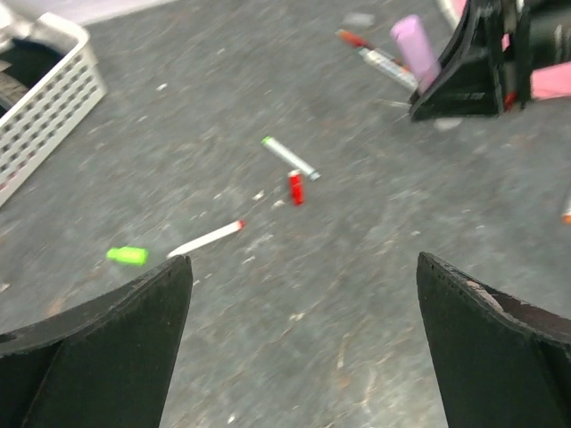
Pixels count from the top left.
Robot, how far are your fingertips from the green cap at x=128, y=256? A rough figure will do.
30 centimeters
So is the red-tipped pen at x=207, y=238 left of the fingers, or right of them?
left
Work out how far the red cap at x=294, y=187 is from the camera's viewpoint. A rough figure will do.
43 centimeters
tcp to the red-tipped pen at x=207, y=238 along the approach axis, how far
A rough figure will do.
16 centimeters
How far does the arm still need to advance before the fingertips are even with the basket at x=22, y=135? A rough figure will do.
23 centimeters
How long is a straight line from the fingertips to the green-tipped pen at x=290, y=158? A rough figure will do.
32 centimeters
